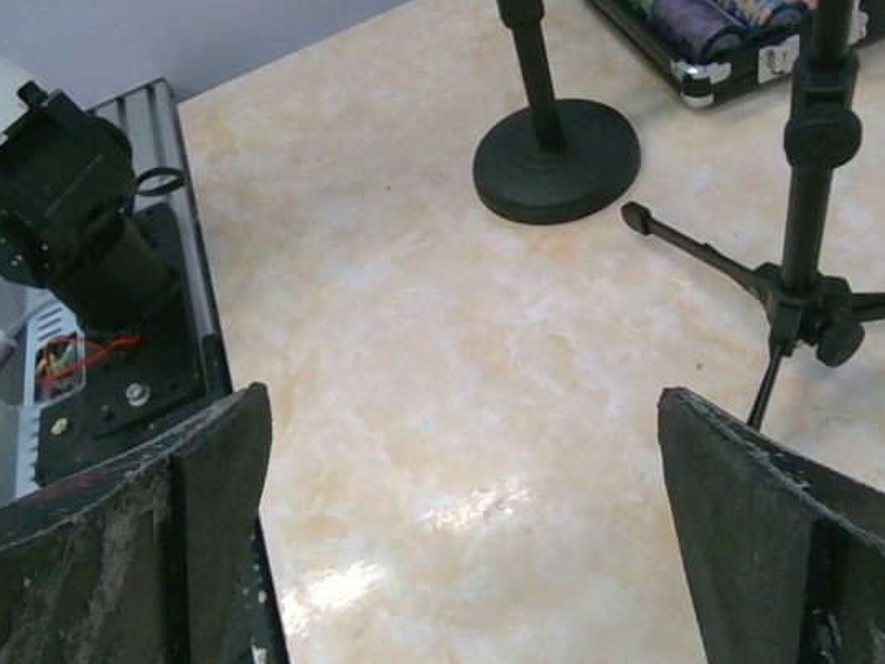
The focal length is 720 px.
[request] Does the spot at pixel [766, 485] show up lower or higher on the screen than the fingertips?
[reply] lower
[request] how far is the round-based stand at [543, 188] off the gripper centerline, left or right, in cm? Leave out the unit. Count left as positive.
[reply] -4.2
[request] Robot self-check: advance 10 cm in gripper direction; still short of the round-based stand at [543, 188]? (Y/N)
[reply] Y
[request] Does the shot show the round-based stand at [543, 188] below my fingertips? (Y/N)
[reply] N
